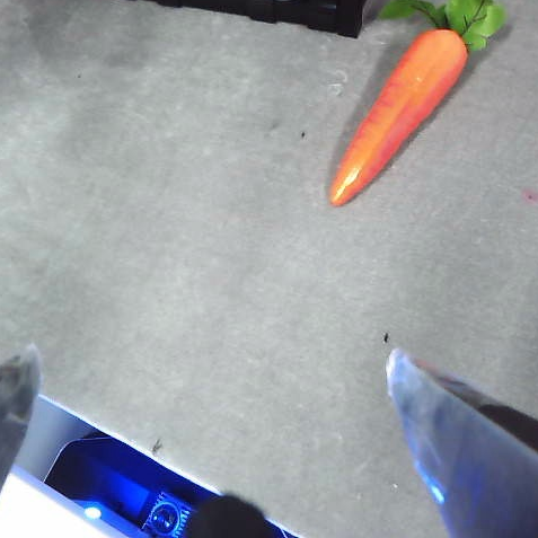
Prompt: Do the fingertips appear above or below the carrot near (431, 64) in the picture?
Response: below

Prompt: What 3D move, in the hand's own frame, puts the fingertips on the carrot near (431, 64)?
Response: right by 0.144 meters, up by 0.074 meters, forward by 0.255 meters

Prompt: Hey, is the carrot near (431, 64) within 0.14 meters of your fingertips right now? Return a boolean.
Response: false

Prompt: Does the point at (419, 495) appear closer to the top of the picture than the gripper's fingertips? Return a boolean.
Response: false

